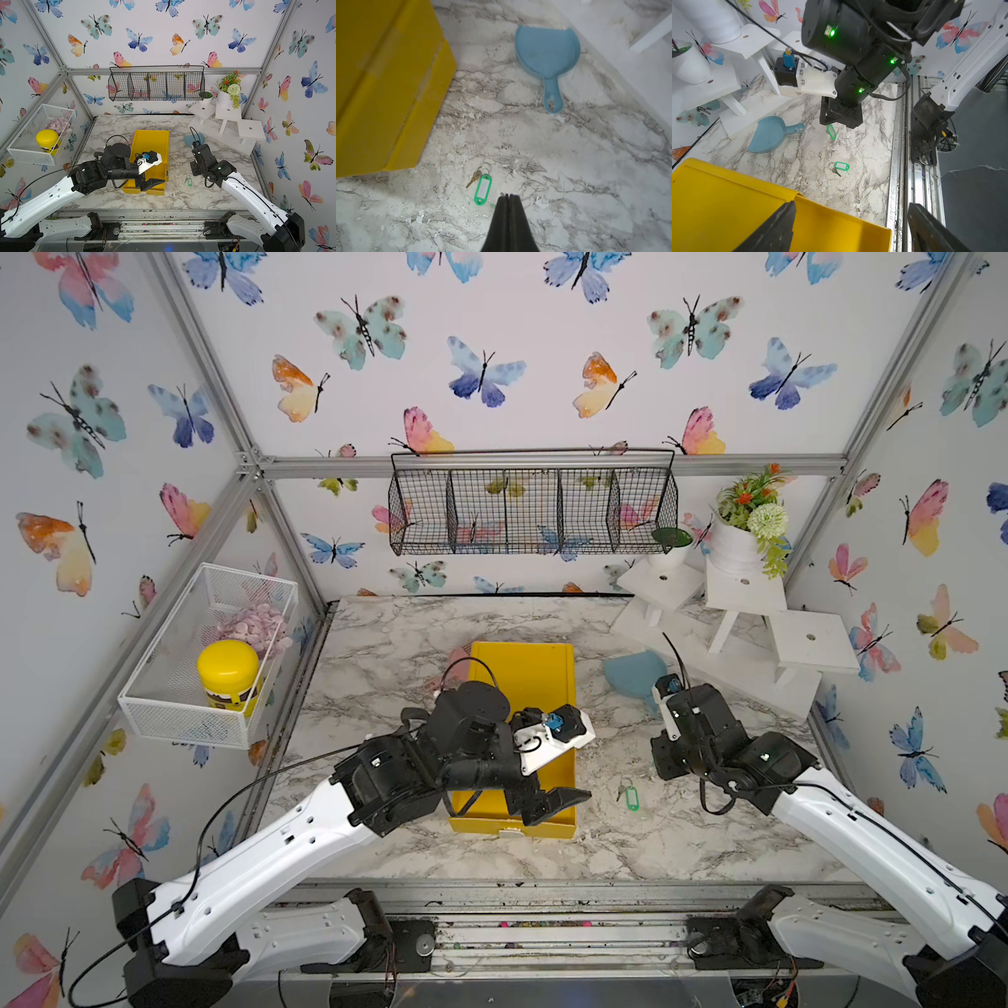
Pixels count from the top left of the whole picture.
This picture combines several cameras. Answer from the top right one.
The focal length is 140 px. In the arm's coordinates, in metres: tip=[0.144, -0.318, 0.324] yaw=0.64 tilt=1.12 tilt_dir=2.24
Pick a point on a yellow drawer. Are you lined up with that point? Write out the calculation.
Yellow drawer: pixel (723, 206)
Where the gripper would land if lowered straight down: (858, 234)
Gap right in the picture: about -0.175 m
Gap up in the picture: about 0.018 m
Picture right, in the arm's axes = (cos(yaw), sin(yaw)) = (cos(0.64), sin(0.64)) = (0.802, 0.597)
Picture up, in the arm's axes = (-sin(yaw), cos(yaw)) = (-0.597, 0.802)
Move = gap right * picture right + gap up * picture up = -0.175 * (0.802, 0.597) + 0.018 * (-0.597, 0.802) = (-0.151, -0.090) m
Goal = tip + move = (0.144, -0.318) + (-0.151, -0.090) = (-0.007, -0.408) m
Distance to move = sqrt((-0.151)^2 + (-0.090)^2) = 0.176 m
Lined up (within 0.02 m)? 0.176 >= 0.02, so no
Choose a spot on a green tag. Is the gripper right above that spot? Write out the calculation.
Green tag: pixel (831, 131)
Where the gripper would land if lowered straight down: (858, 234)
Gap right in the picture: about -0.064 m
Gap up in the picture: about 0.210 m
Picture right, in the arm's axes = (cos(yaw), sin(yaw)) = (cos(0.64), sin(0.64)) = (0.802, 0.597)
Picture up, in the arm's axes = (-sin(yaw), cos(yaw)) = (-0.597, 0.802)
Move = gap right * picture right + gap up * picture up = -0.064 * (0.802, 0.597) + 0.210 * (-0.597, 0.802) = (-0.177, 0.130) m
Goal = tip + move = (0.144, -0.318) + (-0.177, 0.130) = (-0.033, -0.188) m
Distance to move = sqrt((-0.177)^2 + 0.130^2) = 0.220 m
Lined up (within 0.02 m)? 0.220 >= 0.02, so no
